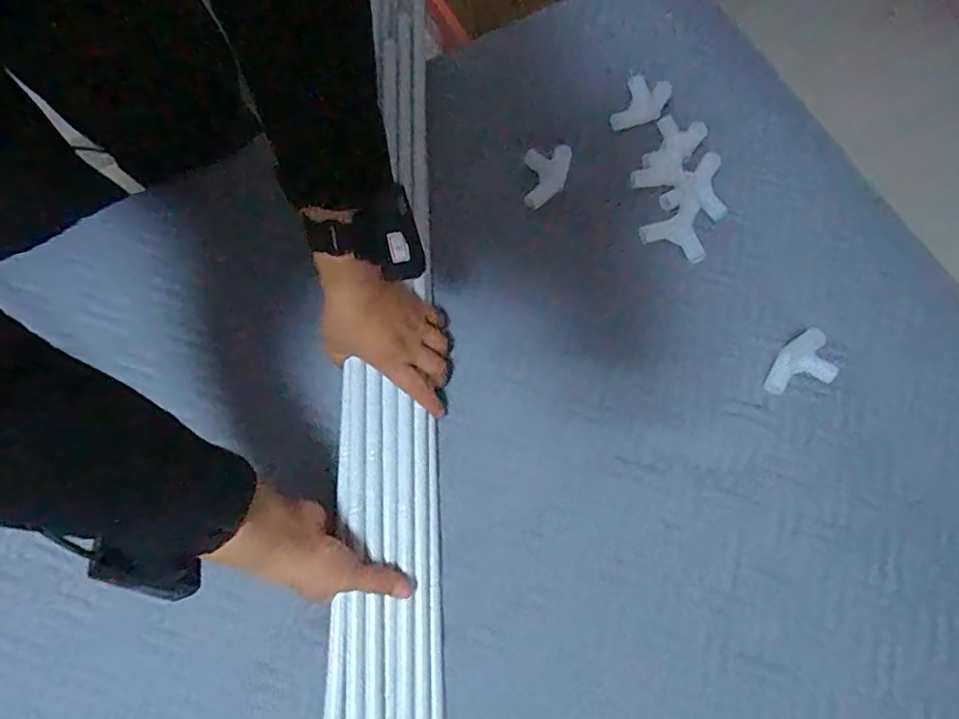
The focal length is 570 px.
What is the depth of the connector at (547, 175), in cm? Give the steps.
Endpoints: (533, 148), (533, 209)
True size ≈ 6.6 cm
Size in the image = 209 - 148 = 61 px
Distance from the camera = focal length × true size / size in the image = 570 × 6.6 / 61 = 61.7 cm
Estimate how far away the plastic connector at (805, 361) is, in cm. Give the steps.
Endpoints: (763, 386), (839, 369)
True size ≈ 7.6 cm
Size in the image = √((839 - 763)² + (386 - 369)²) = 78 px
Distance from the camera = focal length × true size / size in the image = 570 × 7.6 / 78 = 55.5 cm
